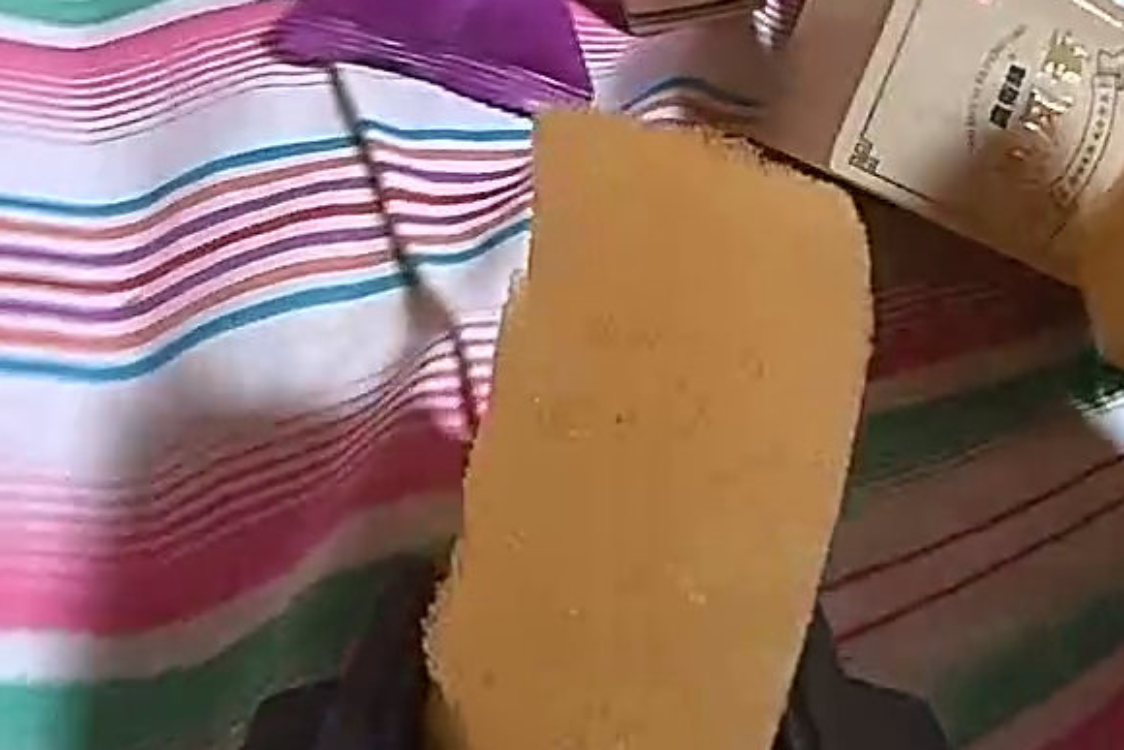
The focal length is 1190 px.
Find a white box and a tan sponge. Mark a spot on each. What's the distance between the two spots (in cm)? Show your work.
White box: pixel (966, 80), depth ≈ 19.3 cm
Tan sponge: pixel (665, 446), depth ≈ 9.2 cm
Offset in the image plane ≈ 7.4 cm
Depth offset = 19.3 - 9.2 = 10.1 cm
Total distance = √(offset in the image plane² + depth offset²) = √(7.4² + 10.1²) = 12.5 cm
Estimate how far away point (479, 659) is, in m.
0.086
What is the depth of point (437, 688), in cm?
8.9
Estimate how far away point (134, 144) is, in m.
0.187
